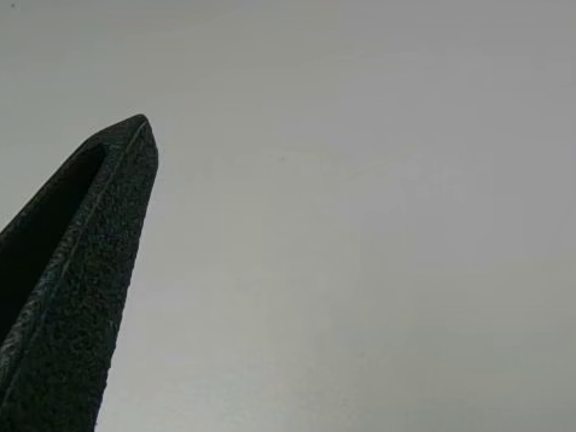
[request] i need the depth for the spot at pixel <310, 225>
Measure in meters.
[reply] 0.300 m.
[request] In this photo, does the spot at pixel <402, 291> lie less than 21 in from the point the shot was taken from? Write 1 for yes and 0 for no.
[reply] 1
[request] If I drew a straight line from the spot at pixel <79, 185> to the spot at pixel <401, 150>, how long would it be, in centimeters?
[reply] About 23.0 cm apart.
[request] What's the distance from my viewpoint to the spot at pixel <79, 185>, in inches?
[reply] Roughly 4.2 in.
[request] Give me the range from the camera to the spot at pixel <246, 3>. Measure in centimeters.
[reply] Depth: 42.5 cm.
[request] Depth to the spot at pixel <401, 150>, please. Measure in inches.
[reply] The spot at pixel <401, 150> sits about 12.7 in away.
